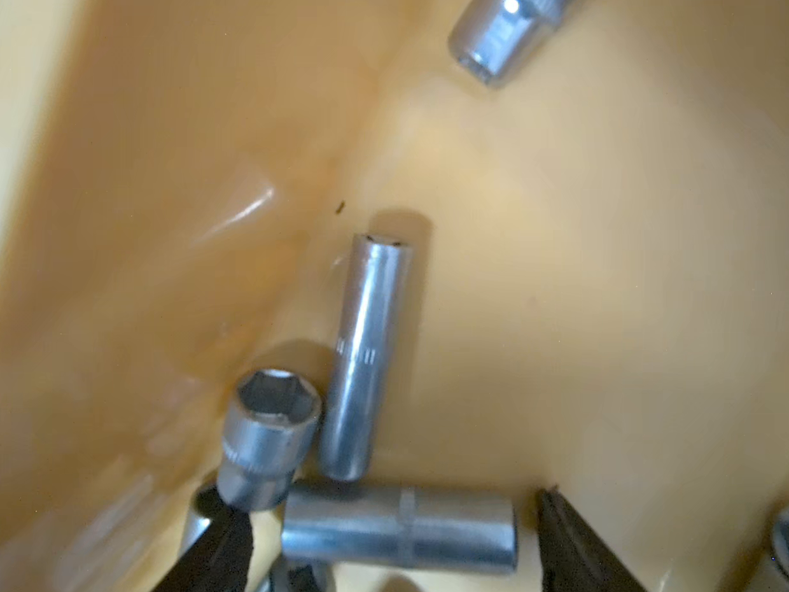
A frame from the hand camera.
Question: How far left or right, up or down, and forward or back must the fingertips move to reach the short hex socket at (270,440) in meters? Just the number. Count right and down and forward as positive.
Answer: (-0.026, -0.025, -0.001)

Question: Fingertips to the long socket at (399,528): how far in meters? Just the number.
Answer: 0.008

